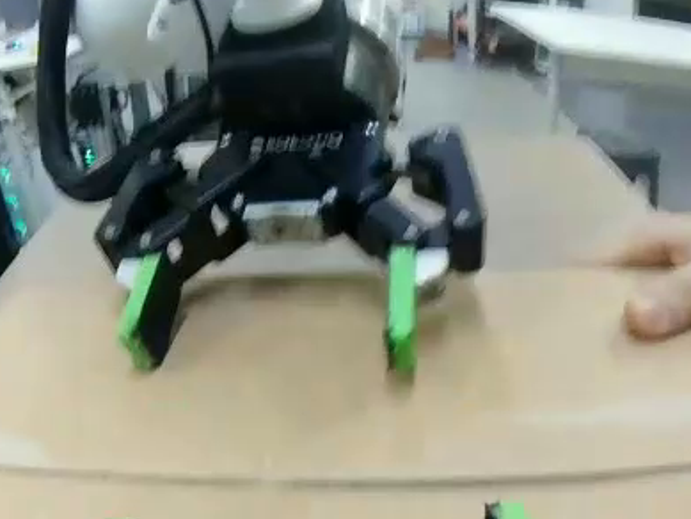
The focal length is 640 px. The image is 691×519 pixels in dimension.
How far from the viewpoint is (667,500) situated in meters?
0.150

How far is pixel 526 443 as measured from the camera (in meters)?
0.188

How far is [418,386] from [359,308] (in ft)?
0.170

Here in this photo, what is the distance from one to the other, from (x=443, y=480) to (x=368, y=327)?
0.079 m

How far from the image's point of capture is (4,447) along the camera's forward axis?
0.188m

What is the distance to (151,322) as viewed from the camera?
0.225m

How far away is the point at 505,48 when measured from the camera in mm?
5006

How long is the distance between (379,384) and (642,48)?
143.2cm

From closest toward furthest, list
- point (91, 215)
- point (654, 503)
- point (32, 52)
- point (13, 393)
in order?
point (654, 503)
point (13, 393)
point (91, 215)
point (32, 52)

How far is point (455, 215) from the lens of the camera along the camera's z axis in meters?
0.228

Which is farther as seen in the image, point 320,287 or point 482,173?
point 482,173

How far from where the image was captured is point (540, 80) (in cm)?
449.8

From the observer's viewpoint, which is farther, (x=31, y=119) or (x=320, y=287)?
(x=31, y=119)

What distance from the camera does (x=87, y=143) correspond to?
198.4 cm

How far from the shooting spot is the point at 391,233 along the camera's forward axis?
0.761 feet

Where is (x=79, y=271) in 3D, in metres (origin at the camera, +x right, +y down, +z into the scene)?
(-0.218, 0.006, 0.496)

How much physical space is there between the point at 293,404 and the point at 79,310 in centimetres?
11.3

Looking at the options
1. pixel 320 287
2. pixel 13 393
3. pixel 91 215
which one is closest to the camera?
pixel 13 393

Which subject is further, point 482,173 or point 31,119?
point 31,119

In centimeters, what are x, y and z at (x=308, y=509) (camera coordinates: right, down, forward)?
(-1.0, 6.9, 16.9)

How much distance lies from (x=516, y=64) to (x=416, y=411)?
5172 mm

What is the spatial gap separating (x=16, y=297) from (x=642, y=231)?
295 mm

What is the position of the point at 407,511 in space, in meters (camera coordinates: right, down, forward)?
(0.018, 0.069, 0.168)
